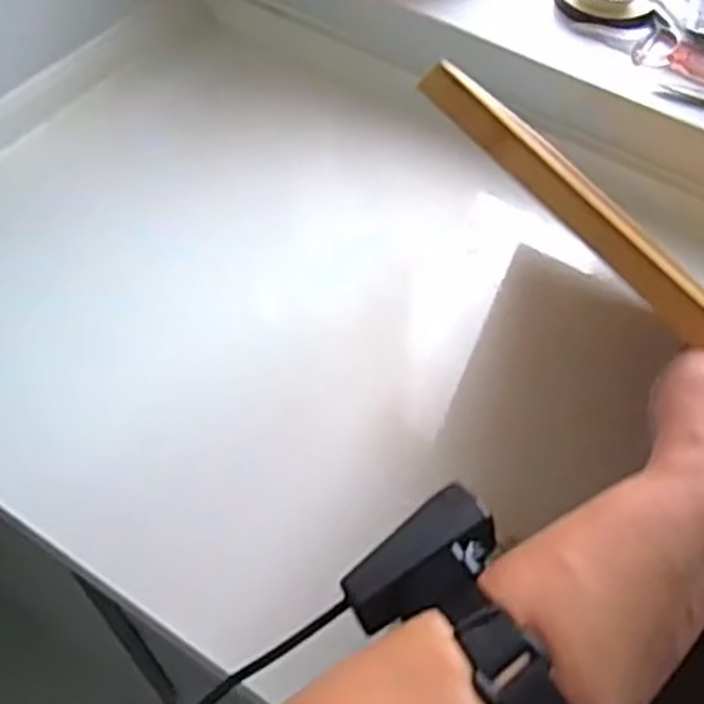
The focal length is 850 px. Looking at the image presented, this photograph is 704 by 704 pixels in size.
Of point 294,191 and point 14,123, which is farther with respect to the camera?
point 294,191

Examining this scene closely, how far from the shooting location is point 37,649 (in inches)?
58.66

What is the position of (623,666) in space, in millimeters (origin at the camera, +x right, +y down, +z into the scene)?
(103, 117, 326)

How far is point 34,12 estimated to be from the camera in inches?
35.05

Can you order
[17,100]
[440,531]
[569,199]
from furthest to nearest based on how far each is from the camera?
[17,100] → [569,199] → [440,531]

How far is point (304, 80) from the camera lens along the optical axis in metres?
1.072

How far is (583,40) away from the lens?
0.866 meters

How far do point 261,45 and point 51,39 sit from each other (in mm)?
245

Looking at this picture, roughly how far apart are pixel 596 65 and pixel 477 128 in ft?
1.587

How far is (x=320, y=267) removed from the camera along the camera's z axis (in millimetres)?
1179

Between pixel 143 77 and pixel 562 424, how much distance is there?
622mm

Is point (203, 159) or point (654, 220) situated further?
point (203, 159)

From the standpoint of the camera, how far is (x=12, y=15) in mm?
875

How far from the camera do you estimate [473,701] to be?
12.19 inches

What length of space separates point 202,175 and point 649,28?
0.570 m

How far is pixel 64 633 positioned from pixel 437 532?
1.277 m

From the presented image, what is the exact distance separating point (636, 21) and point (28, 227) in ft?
2.316

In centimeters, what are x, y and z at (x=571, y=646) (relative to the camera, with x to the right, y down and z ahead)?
(8.1, 10.7, 31.8)

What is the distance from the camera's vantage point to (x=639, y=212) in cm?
88.7

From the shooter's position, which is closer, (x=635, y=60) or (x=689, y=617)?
(x=689, y=617)

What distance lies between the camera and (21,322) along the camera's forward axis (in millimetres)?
997

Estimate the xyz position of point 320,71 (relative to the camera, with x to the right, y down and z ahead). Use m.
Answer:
(-0.039, -0.361, 1.068)

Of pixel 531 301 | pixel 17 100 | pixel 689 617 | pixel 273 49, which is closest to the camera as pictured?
pixel 689 617
